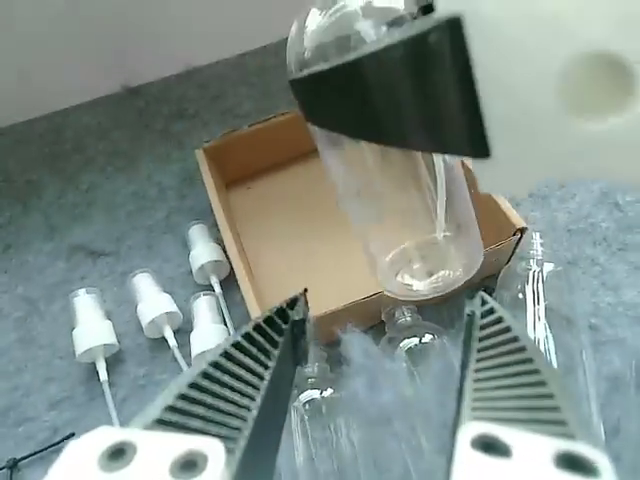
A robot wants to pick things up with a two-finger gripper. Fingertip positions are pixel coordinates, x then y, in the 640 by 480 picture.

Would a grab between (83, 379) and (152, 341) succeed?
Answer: No

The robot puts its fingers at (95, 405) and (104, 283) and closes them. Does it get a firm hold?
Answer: Yes

